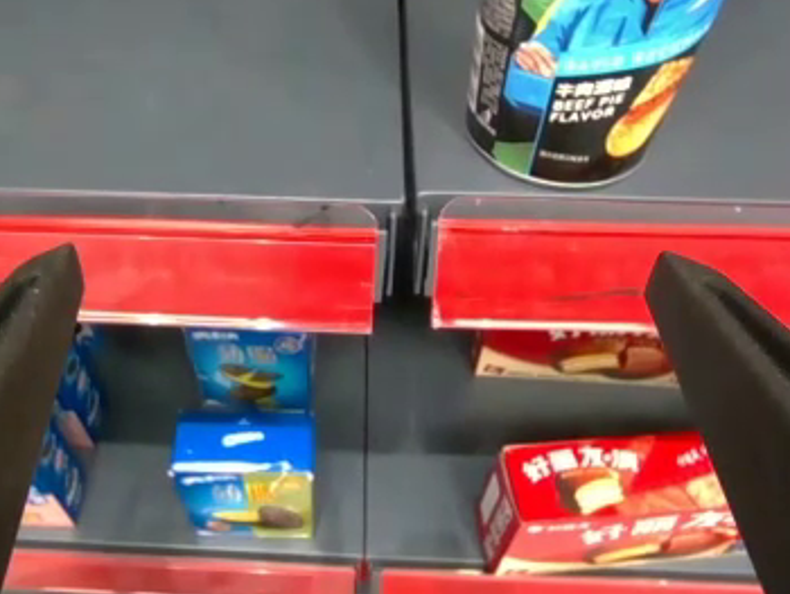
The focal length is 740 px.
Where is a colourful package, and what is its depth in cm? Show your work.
Position in the image: (242, 466)
Endpoints: (172, 475), (312, 475)
Span in pixels = 312 - 172 = 140 px
Actual span ≈ 9.8 cm
Distance from the camera = focal length * actual span / span in pixels = 740 * 9.8 / 140 = 51.8 cm
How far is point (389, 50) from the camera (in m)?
0.321
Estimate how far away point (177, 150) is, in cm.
28.2
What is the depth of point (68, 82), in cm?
30.5
